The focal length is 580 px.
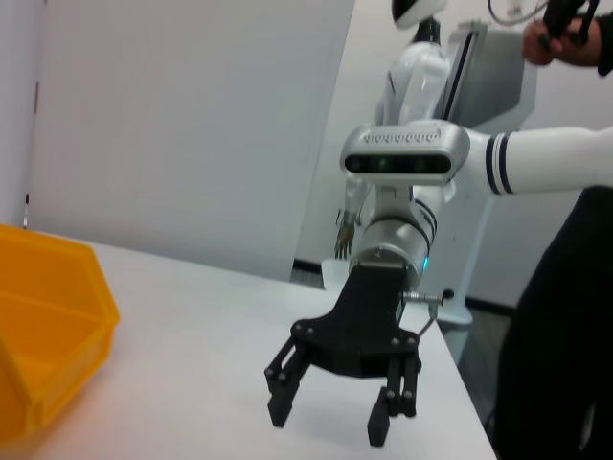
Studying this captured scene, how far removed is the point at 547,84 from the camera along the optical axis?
2733 mm

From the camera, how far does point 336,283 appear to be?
2.237m

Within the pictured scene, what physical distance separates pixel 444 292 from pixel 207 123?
5.232 feet

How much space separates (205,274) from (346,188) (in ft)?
5.890

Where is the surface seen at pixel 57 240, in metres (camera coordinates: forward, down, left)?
(0.505, 0.006, 0.208)

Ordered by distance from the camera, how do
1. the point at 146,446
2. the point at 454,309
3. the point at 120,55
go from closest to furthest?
the point at 146,446 < the point at 120,55 < the point at 454,309

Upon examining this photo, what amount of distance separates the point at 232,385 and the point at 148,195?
1.278ft

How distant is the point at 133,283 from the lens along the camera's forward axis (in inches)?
29.04

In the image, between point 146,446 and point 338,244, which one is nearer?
point 146,446

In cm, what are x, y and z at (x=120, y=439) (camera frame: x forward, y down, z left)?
(46.6, 16.4, 14.2)

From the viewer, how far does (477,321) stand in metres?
3.015

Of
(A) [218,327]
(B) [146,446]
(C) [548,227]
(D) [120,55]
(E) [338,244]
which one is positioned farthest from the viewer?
(C) [548,227]

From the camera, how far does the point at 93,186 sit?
33.65 inches

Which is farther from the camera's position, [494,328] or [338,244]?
[494,328]

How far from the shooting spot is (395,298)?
1.485 feet

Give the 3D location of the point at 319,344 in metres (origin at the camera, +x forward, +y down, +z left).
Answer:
(0.414, 0.080, -0.014)

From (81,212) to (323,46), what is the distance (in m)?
0.424

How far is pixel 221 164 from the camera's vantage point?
2.785ft

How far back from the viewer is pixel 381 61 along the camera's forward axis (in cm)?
264.9

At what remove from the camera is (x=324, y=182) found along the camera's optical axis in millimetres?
2832

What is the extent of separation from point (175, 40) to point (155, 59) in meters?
0.038

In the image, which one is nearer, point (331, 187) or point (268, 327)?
point (268, 327)

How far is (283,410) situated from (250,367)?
0.196 m
